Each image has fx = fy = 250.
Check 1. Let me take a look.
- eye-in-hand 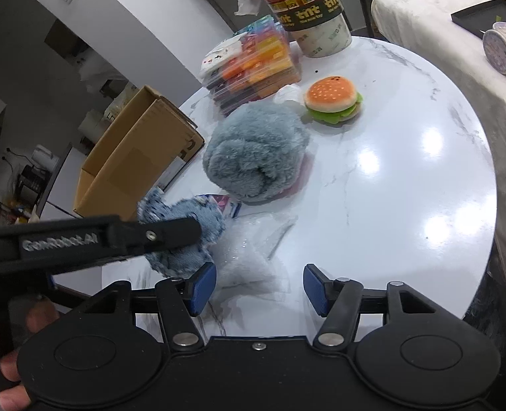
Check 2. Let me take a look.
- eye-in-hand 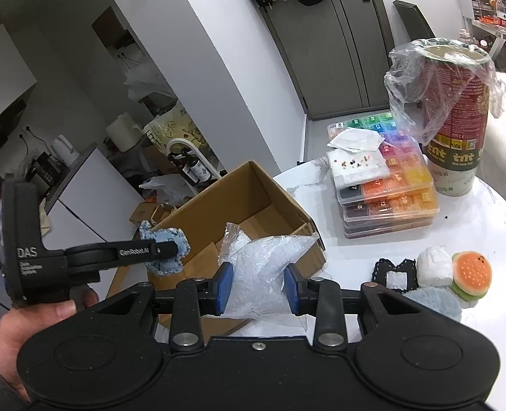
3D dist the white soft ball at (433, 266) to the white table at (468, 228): 10.4 centimeters.
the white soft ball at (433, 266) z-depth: 20.8 centimeters.
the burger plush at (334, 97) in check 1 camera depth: 20.7 centimeters.
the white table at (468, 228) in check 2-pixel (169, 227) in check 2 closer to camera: The white table at (468, 228) in check 2.
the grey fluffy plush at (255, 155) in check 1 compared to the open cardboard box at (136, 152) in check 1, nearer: The grey fluffy plush.
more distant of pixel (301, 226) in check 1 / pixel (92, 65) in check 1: Pixel (92, 65) in check 1.
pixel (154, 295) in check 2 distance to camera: 8.5 centimeters.
